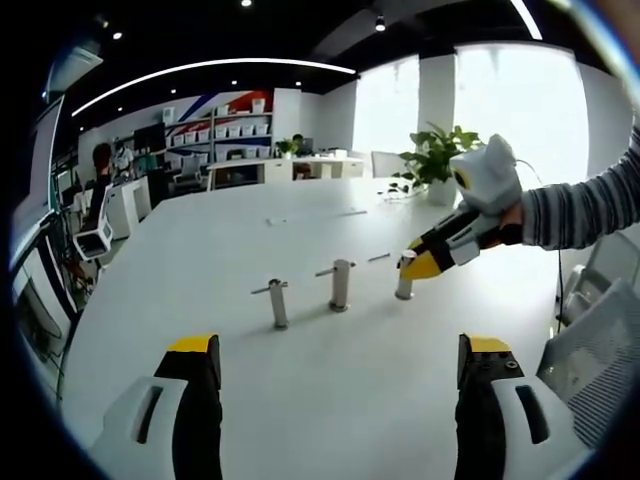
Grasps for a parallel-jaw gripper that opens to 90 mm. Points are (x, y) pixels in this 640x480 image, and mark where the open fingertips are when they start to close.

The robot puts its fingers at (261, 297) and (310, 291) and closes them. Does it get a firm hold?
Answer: No

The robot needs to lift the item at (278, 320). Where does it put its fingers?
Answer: [[266, 292], [290, 319]]

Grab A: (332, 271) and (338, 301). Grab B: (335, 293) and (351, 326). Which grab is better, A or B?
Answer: A

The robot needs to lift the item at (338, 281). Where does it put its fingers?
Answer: [[326, 277], [351, 294]]

